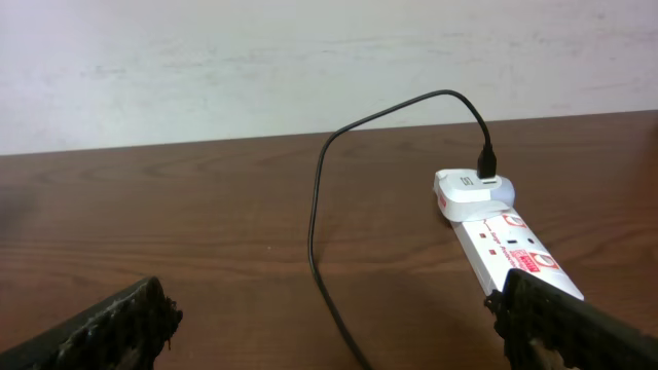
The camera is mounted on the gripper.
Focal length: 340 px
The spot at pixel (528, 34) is 14 cm above the work surface.
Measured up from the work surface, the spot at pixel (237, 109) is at 6 cm.
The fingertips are 17 cm off the work surface.
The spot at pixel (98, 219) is 0 cm above the work surface.
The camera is 24 cm above the work surface.
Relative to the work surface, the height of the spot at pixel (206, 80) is 11 cm.
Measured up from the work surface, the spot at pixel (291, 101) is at 6 cm.
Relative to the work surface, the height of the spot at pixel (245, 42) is 17 cm.
